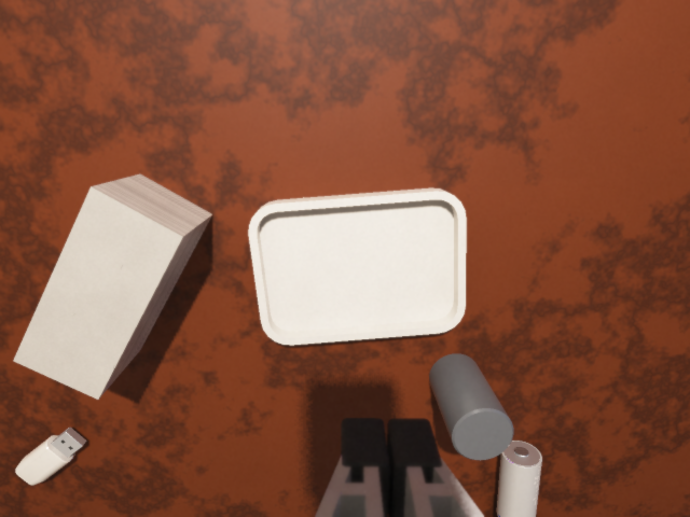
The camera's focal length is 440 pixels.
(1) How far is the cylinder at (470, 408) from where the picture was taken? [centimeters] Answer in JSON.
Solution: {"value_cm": 19.0}
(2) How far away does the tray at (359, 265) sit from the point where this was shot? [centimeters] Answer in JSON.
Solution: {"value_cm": 21.4}
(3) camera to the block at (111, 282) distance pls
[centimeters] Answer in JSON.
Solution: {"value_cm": 17.1}
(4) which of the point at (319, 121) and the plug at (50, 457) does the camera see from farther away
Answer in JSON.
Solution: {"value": "plug at (50, 457)"}
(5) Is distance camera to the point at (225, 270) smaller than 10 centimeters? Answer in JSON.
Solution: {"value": false}
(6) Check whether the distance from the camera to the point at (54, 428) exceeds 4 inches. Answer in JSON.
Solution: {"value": true}
